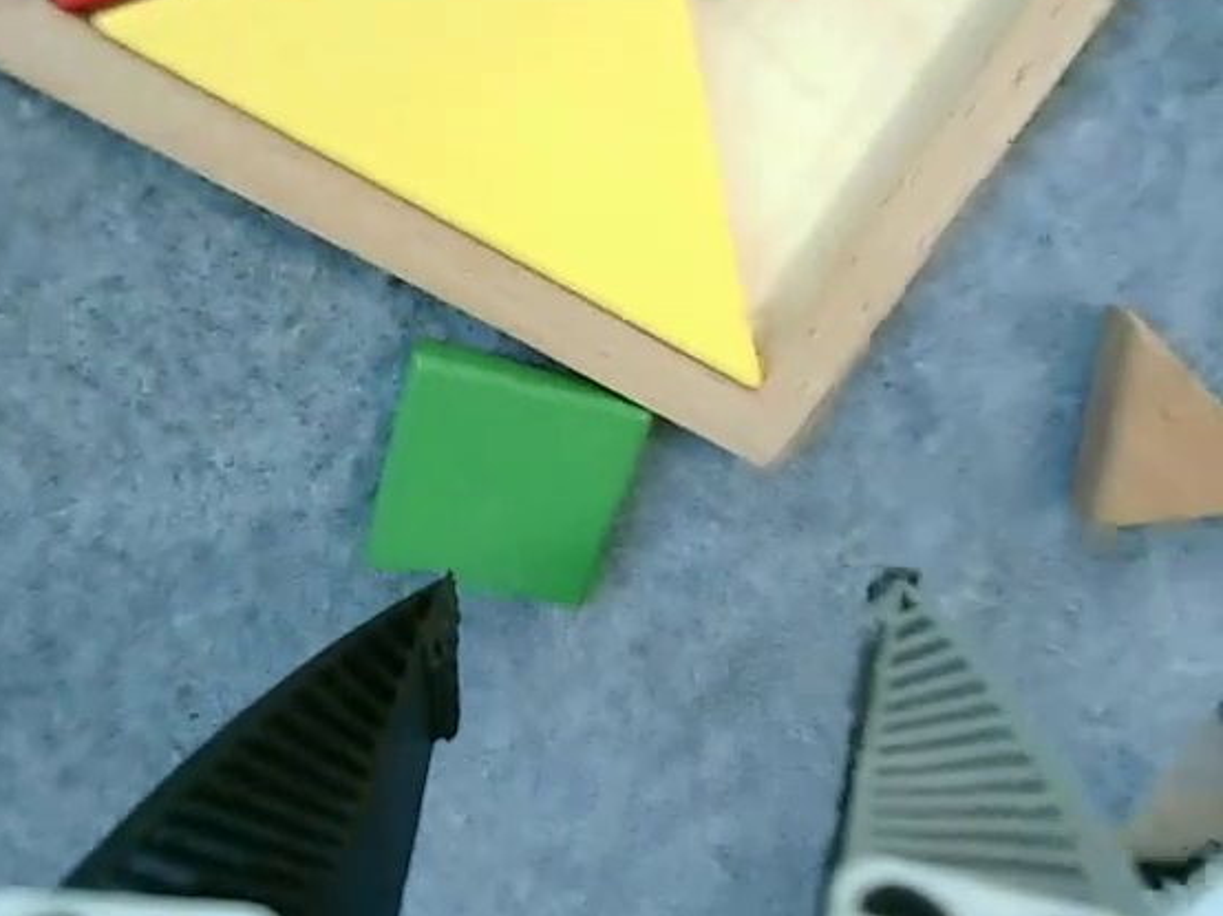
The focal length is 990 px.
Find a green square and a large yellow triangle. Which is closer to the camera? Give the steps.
Green square: pixel (508, 466), depth: about 14.1 cm
Large yellow triangle: pixel (504, 76), depth: about 11.8 cm
Compare the depths: 11.8 < 14.1
Closer to the camera: large yellow triangle
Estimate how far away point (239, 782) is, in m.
0.091
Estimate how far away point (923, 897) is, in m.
0.074
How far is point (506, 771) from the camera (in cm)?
17.6
